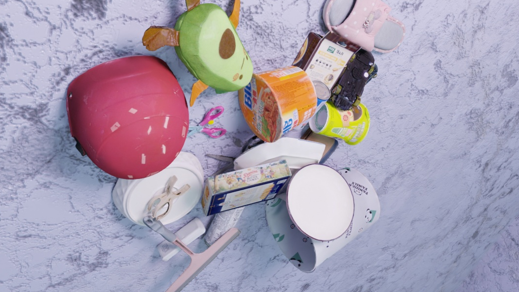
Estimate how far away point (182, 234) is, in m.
1.105
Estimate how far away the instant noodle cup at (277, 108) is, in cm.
94.9
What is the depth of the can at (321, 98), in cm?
103.0
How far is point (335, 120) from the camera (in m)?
1.063
